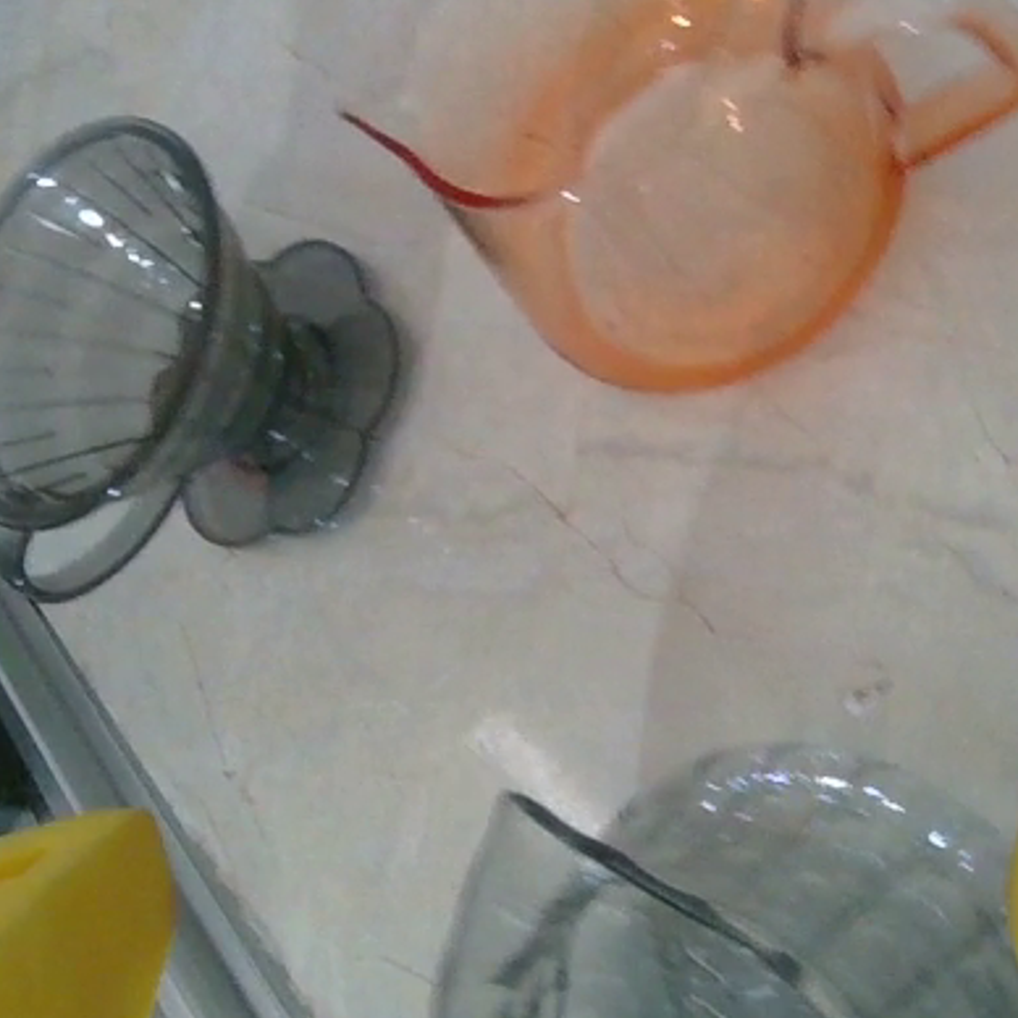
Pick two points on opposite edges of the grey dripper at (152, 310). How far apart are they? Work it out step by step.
True span ≈ 12.7 cm
Endpoints: (101, 122), (217, 545)
Span in pixels = √((217 - 101)² + (545 - 122)²) = 439 px
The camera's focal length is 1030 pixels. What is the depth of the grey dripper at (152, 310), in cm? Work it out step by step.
Distance from the camera = focal length × true span / span in pixels = 1030 × 12.7 / 439 = 29.8 cm
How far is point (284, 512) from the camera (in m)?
0.31
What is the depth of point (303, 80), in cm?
35.2
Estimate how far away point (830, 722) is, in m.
0.23
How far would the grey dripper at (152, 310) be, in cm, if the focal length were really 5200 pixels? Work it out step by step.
Distance from the camera = focal length × true span / span in pixels = 5200 × 12.7 / 439 = 150.4 cm
